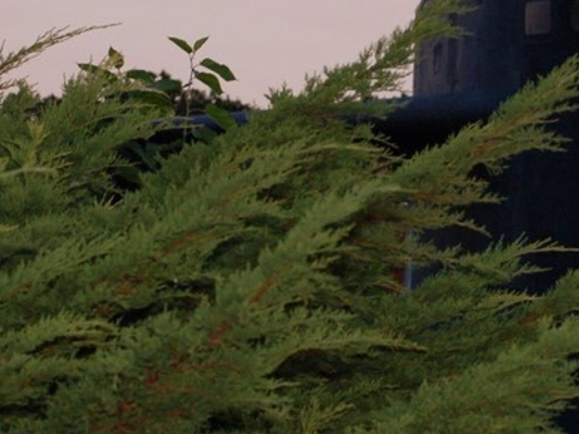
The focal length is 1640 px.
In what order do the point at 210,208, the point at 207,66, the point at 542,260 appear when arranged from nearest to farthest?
1. the point at 210,208
2. the point at 207,66
3. the point at 542,260

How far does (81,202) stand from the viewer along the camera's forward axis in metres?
3.83

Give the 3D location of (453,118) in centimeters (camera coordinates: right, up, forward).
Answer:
(153, 92, 1525)

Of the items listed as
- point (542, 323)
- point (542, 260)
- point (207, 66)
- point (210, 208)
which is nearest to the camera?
point (210, 208)

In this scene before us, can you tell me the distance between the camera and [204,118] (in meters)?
5.58

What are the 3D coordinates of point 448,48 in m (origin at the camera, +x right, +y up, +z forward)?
(1.66, 1.76, 16.98)

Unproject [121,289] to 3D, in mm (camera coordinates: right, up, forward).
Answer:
(-315, -135, 3131)

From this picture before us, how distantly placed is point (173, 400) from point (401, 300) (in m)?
1.11

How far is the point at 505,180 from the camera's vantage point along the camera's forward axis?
15.7 m

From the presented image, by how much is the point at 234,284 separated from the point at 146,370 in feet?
0.72

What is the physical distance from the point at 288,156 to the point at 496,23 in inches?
512

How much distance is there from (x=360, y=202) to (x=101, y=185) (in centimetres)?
111

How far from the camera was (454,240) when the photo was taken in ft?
49.0

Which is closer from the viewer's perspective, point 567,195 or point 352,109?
point 352,109

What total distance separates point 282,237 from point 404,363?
1.70ft

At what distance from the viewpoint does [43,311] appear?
10.2 ft

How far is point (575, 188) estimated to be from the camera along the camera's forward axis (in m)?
15.4

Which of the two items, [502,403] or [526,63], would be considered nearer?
[502,403]

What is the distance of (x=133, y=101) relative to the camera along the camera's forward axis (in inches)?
173

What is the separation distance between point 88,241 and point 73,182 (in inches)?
20.0

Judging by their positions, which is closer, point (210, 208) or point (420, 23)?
point (210, 208)

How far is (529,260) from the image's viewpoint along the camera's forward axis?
1540 centimetres

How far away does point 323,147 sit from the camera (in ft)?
11.7
